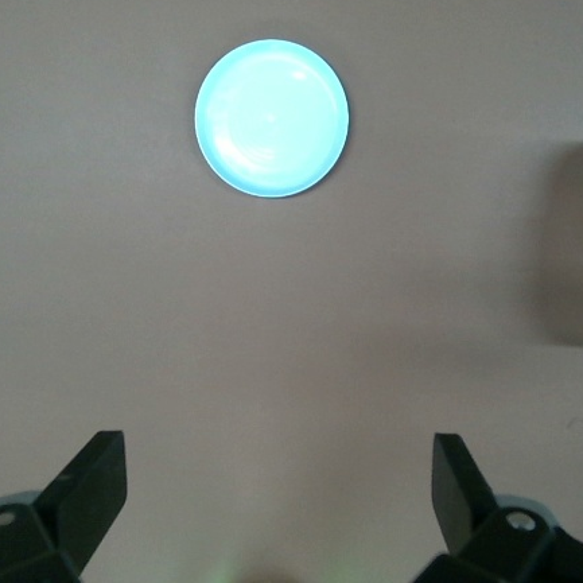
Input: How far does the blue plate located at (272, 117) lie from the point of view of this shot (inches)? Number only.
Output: 25.1
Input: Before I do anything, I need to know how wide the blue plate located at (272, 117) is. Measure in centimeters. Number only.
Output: 18.7
